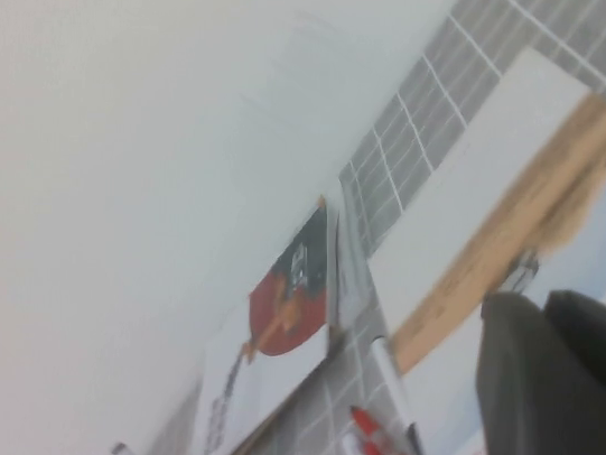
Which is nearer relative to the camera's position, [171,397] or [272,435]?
[272,435]

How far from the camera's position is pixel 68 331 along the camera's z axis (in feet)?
2.95

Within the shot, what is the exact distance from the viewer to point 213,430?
734mm

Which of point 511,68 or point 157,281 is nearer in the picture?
point 511,68

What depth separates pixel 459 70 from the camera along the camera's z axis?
680 mm

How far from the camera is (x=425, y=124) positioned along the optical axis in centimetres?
69.4

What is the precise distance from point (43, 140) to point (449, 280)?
0.51 meters

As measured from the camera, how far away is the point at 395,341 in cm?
52.4

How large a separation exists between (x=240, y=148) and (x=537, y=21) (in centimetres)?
36.0

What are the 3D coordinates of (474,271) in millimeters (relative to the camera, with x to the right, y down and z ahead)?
(117, 30, 469)

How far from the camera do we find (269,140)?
812 millimetres

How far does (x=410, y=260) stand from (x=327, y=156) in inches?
11.81

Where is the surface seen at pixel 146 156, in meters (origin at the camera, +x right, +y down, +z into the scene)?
(-0.187, -0.085, 0.799)

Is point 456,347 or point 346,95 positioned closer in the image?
point 456,347

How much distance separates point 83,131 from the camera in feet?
2.54

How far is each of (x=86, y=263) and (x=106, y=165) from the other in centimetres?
14.0

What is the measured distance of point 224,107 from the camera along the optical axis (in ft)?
2.57

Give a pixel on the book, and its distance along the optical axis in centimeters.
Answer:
(509, 185), 48.0 centimeters
